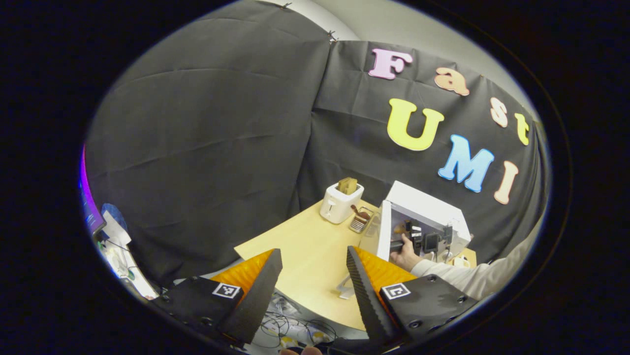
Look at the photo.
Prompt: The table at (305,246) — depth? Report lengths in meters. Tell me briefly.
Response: The table at (305,246) is at a depth of 0.611 meters.

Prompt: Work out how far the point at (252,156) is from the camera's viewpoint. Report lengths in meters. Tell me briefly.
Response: The camera sees the point at (252,156) at a depth of 0.819 meters.

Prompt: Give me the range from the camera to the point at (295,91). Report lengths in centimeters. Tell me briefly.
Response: The distance between the lens and the point at (295,91) is 80.7 centimeters.

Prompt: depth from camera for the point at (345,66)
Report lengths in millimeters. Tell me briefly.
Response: In camera coordinates, the point at (345,66) has a depth of 839 millimeters.

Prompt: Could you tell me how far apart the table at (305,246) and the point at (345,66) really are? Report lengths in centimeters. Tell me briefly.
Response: From the table at (305,246) to the point at (345,66) it is 130.9 centimeters.

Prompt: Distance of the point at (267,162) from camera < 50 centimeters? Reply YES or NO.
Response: NO

